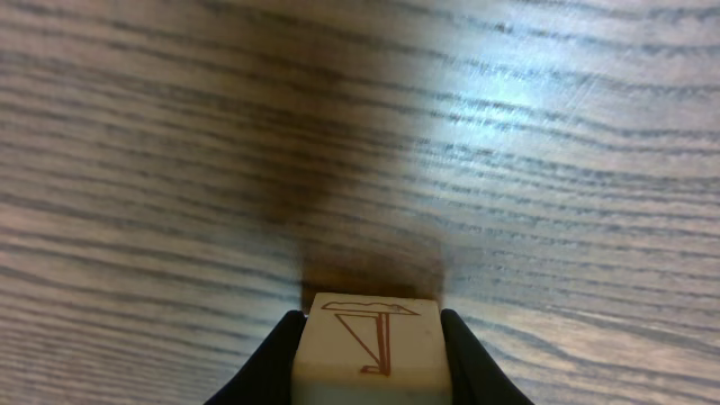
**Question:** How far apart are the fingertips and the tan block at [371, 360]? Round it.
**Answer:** 2 cm

